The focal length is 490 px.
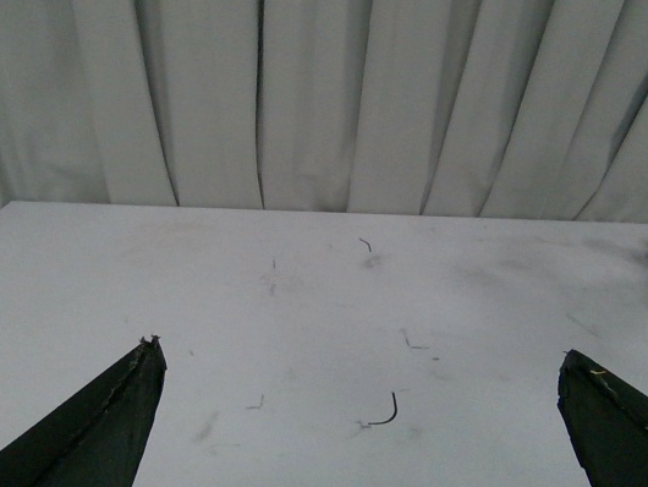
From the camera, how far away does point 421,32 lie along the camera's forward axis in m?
0.544

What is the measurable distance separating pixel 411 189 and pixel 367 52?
0.657 feet

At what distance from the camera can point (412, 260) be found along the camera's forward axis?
2.011 ft

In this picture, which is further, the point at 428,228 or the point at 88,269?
the point at 428,228

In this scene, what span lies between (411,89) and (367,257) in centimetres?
20.9

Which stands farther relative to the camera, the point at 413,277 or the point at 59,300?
the point at 413,277

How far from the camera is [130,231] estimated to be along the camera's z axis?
0.636m

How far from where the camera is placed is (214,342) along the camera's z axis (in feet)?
1.543

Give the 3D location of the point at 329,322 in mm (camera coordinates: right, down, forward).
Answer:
(6, 81, 504)

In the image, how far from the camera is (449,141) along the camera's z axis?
0.629m

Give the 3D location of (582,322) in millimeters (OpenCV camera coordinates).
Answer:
(278, 85, 528)

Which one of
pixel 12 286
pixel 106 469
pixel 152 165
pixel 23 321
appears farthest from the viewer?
pixel 152 165

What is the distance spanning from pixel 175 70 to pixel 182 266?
0.761ft

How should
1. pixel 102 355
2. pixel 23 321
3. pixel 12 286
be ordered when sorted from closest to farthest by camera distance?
1. pixel 102 355
2. pixel 23 321
3. pixel 12 286

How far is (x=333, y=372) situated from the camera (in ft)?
1.458

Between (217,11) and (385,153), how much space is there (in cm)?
26.5

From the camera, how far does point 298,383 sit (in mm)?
430

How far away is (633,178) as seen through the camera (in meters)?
0.672

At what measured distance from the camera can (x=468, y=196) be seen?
69.3 cm

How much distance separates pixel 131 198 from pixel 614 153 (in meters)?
0.666

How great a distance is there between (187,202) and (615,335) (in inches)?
21.80

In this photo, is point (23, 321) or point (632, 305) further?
point (632, 305)

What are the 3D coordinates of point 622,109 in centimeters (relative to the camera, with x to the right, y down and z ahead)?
(36.9, -16.5, 60.6)
